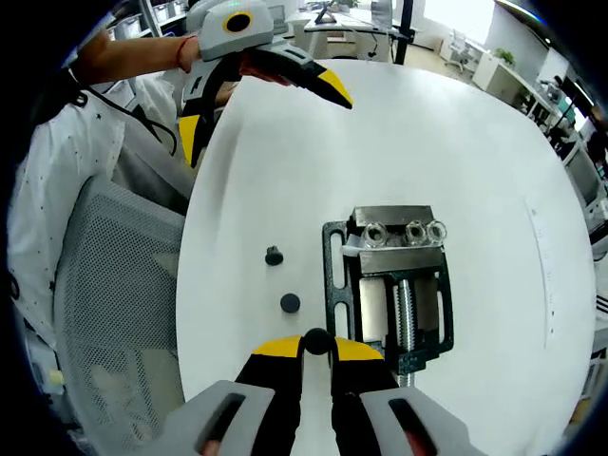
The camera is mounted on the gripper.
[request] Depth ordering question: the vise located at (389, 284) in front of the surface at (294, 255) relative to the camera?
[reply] yes
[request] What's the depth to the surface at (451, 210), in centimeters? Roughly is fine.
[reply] Maybe 21 cm.
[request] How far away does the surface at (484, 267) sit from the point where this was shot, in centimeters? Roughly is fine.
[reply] It's 19 cm away.
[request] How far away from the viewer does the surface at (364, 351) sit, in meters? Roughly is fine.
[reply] Somewhere near 0.09 m.
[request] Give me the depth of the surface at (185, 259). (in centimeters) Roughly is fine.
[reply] The depth is 22 cm.
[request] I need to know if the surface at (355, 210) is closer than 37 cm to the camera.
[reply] yes
